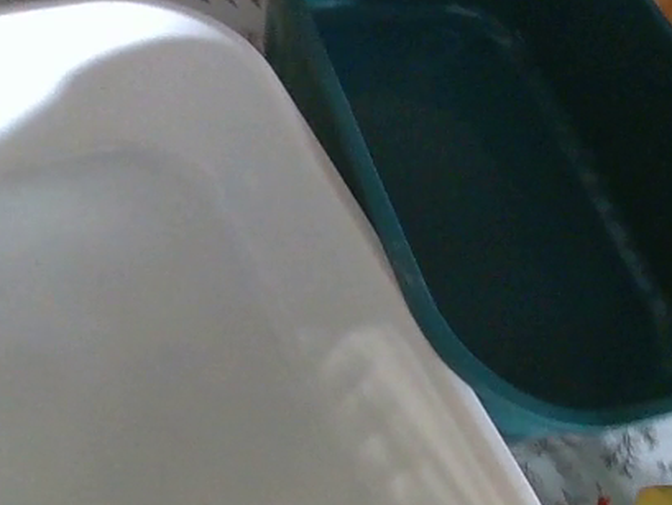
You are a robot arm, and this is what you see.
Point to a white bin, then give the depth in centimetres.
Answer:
(94, 308), 22 centimeters
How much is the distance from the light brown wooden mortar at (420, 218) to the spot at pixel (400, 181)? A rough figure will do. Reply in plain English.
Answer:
The camera can't see the light brown wooden mortar from here.
